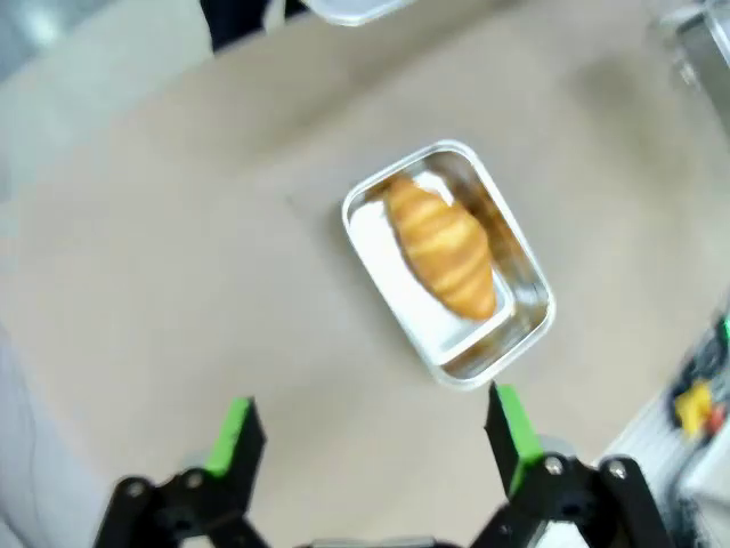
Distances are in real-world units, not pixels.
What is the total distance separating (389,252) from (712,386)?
0.767 metres

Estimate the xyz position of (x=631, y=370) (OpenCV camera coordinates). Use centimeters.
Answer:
(32.2, 10.9, 42.4)

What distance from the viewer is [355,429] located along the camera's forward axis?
14.20 inches

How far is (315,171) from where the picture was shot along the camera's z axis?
363 mm

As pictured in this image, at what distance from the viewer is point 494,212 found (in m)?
0.342

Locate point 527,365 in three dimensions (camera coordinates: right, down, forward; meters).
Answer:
(0.165, 0.087, 0.396)

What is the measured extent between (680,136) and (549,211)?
310 millimetres

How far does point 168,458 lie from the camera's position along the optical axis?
32.8 centimetres

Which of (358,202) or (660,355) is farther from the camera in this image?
(660,355)

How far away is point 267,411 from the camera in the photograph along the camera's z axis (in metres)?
0.347

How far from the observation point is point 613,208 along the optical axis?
1.395 feet

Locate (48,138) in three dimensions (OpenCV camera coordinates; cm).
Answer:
(-113.6, -50.8, 111.6)

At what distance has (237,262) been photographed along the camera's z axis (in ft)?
1.141

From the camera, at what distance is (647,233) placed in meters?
0.436

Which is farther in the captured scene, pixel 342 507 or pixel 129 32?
pixel 129 32

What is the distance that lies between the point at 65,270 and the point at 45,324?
0.190 ft

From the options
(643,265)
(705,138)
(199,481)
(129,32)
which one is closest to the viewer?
(199,481)

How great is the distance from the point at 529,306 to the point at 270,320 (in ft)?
0.760

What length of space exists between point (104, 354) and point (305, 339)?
189 mm

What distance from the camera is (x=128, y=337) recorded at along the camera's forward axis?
1.072 feet

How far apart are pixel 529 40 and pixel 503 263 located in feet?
0.938

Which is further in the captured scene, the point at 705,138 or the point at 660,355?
the point at 705,138

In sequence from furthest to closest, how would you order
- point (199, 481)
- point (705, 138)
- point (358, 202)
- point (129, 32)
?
point (129, 32)
point (705, 138)
point (358, 202)
point (199, 481)
